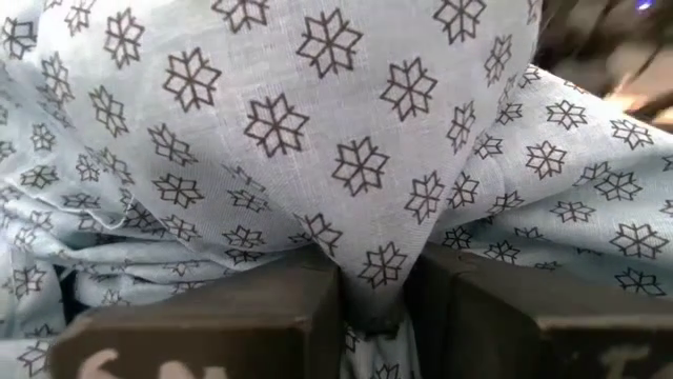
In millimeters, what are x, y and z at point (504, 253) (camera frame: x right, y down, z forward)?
(56, 21, 115)

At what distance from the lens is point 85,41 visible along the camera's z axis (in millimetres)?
76

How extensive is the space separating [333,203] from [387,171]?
1.5 centimetres

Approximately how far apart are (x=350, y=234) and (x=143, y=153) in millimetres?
54

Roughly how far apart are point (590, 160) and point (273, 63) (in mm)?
97

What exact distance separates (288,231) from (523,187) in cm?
7.1

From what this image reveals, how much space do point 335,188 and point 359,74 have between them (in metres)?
0.026

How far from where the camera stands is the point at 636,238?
10.1cm

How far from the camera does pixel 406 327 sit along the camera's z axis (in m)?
0.096

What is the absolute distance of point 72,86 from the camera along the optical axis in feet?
0.266

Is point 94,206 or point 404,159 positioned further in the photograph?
point 94,206

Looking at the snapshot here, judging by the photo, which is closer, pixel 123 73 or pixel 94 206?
pixel 123 73

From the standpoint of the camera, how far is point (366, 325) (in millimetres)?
95

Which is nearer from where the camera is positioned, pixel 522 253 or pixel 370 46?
pixel 370 46

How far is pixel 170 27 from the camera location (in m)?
0.069

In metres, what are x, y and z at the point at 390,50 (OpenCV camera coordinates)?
(0.010, -0.029, 0.069)

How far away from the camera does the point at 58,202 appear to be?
0.112m

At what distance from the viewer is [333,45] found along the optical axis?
0.067 m

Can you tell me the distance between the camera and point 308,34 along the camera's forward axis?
0.066 metres

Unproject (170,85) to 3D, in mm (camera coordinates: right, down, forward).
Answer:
(-36, -23, 73)

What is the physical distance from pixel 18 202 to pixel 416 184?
0.132m
